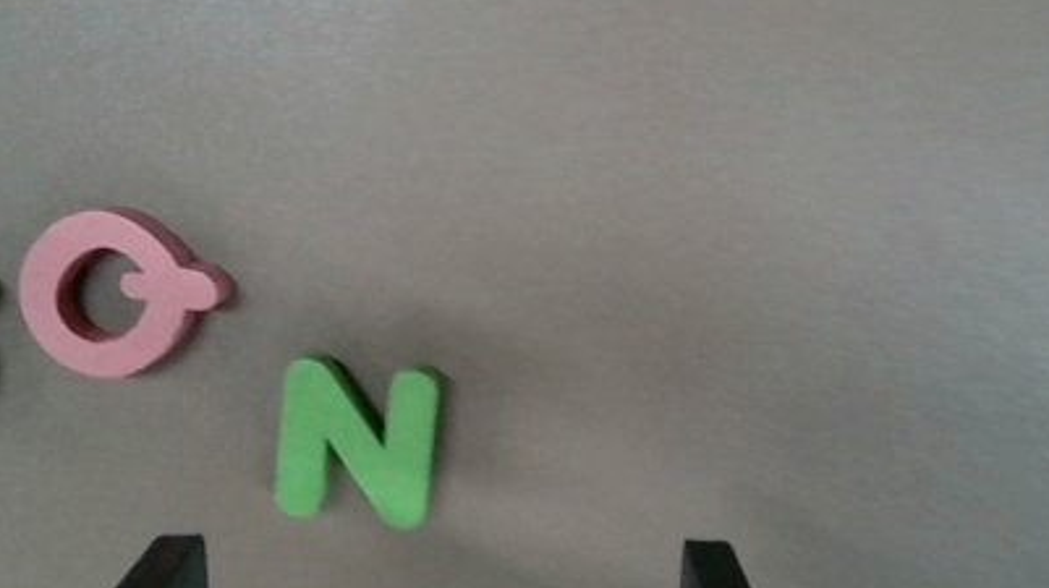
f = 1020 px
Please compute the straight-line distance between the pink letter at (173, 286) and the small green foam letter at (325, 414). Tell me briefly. Around 3.8 cm.
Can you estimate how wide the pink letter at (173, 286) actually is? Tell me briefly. The pink letter at (173, 286): about 3.4 cm.
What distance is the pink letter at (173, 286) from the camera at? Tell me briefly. Roughly 19.6 cm from the viewpoint.
